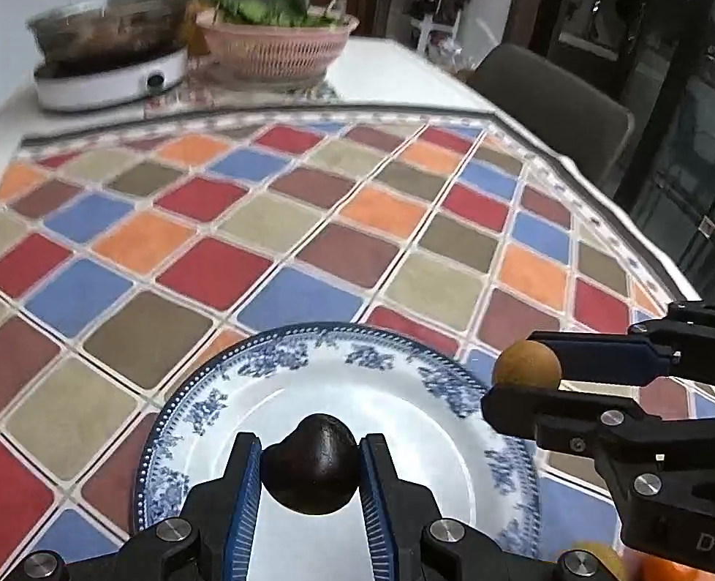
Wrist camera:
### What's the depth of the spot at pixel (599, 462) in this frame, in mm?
104 millimeters

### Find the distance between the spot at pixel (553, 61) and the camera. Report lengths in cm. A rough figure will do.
169 centimeters

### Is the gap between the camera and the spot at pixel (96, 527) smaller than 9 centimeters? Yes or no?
no

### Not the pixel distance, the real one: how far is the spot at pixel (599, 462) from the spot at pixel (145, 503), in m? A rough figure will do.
0.20 meters

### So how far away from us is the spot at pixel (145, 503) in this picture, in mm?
184 millimeters

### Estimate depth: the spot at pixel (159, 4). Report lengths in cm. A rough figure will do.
46 centimeters

